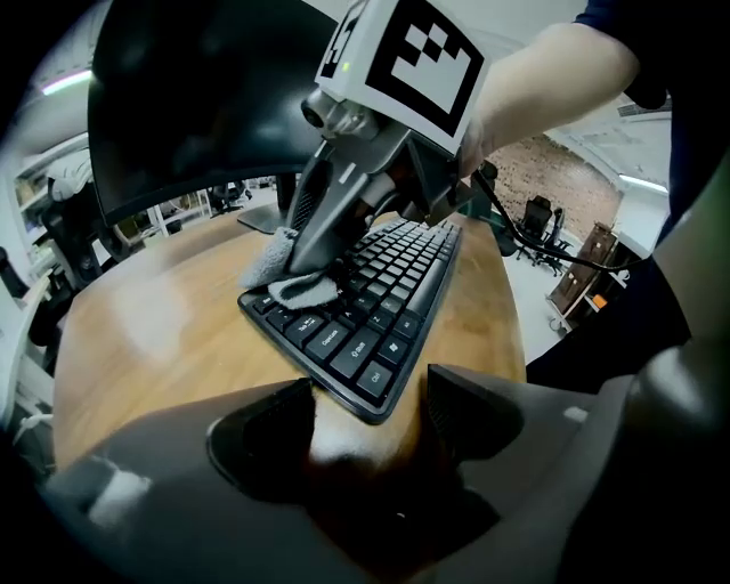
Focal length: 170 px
What's the depth to the cloth at <285, 281>?
13.5 cm.
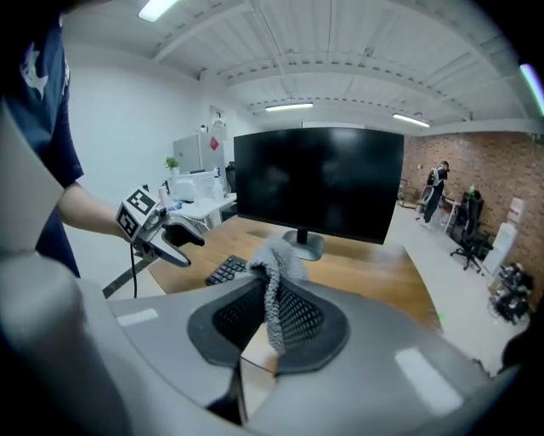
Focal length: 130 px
What's the depth to the cloth at <277, 264>?
10.6 cm.
